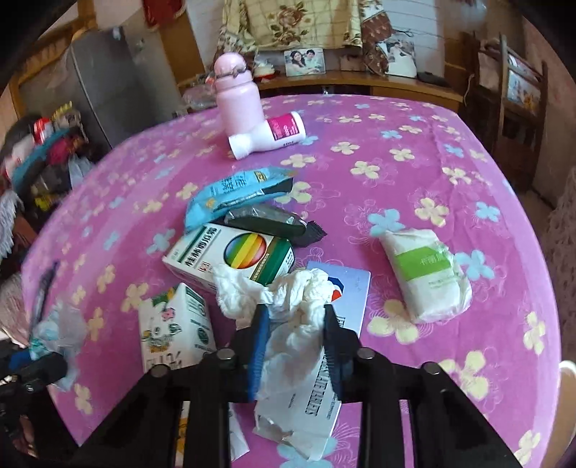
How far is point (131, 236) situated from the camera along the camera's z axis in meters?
0.253

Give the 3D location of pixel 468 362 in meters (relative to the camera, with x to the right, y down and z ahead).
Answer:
(0.125, 0.074, 0.105)

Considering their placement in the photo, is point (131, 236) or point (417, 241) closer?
point (417, 241)

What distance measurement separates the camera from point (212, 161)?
331mm

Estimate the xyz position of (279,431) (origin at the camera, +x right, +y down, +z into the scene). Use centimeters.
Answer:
(-0.6, 9.5, 9.3)

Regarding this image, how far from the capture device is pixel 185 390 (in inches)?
2.49

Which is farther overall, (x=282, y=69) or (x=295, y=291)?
(x=282, y=69)

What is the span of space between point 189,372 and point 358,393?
0.205 ft

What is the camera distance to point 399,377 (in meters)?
0.066

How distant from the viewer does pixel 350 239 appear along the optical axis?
187mm

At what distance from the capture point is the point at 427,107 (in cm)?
40.1

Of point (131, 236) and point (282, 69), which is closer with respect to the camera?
point (131, 236)

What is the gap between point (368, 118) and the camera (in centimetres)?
35.7

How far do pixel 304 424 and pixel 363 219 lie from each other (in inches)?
6.80

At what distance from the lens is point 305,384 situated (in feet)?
0.351

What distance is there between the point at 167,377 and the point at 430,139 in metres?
0.433

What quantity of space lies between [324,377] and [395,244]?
0.352 ft
